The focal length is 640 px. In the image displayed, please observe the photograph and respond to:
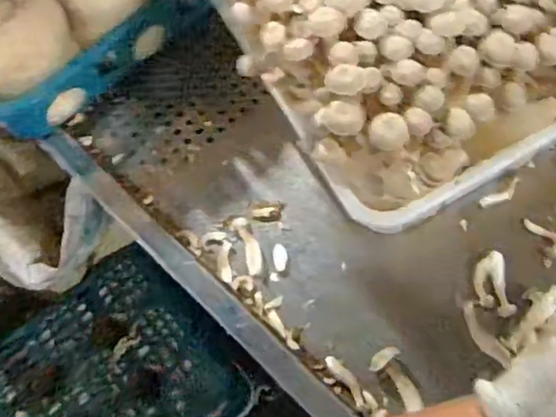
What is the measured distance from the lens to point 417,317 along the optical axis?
2.375ft

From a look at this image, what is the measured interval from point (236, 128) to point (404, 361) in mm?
374

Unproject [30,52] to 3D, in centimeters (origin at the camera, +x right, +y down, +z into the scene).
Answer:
(-29.5, -18.9, 79.3)

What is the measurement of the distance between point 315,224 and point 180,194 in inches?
7.10

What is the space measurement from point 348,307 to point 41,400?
3.027 ft

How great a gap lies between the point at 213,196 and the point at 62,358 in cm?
79.1

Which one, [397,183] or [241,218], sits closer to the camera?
[397,183]

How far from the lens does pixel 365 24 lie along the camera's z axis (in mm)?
529

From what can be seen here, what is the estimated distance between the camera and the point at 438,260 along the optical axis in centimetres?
73.8

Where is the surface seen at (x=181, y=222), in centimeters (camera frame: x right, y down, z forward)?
(-11.7, 1.7, 81.0)

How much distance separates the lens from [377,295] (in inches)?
29.36

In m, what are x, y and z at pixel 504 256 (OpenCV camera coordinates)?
(0.266, 0.057, 0.724)

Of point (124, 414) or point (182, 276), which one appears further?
point (124, 414)

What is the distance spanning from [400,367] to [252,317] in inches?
6.83

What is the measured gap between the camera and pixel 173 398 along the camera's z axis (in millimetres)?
1405

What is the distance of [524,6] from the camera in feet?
1.707

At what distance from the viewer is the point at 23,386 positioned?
1.453m

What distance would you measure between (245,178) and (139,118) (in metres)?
0.189

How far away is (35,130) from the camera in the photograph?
0.855 meters

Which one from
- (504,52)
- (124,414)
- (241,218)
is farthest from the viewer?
(124,414)

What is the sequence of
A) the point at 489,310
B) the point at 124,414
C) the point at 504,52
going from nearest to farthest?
the point at 504,52 → the point at 489,310 → the point at 124,414

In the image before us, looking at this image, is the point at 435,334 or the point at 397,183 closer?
the point at 397,183

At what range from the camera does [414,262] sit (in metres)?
0.745
